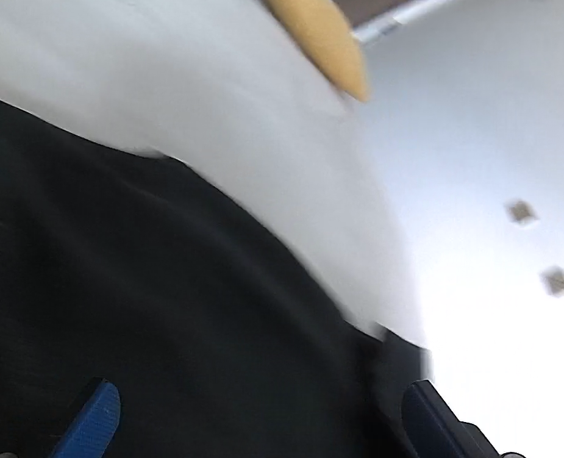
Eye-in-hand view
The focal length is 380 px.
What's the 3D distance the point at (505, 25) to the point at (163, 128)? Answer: 9.6 feet.
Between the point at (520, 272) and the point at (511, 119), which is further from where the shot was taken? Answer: The point at (511, 119).
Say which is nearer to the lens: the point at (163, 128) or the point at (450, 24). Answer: The point at (163, 128).
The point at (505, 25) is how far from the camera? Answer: 6.9 feet.
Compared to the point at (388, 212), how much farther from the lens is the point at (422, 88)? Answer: 5.0 feet.
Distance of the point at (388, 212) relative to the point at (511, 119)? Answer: 5.0 feet.
